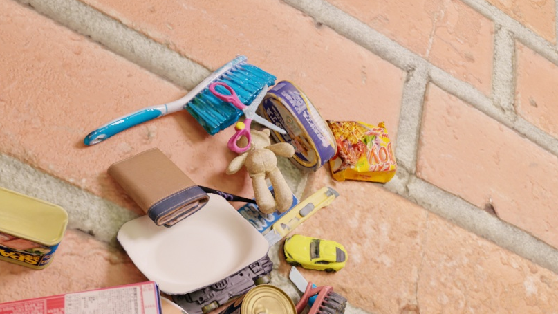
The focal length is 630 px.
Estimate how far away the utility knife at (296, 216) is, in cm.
97.9
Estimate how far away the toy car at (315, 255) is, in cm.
95.3
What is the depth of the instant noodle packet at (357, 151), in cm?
107.2
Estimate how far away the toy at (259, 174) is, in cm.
92.6
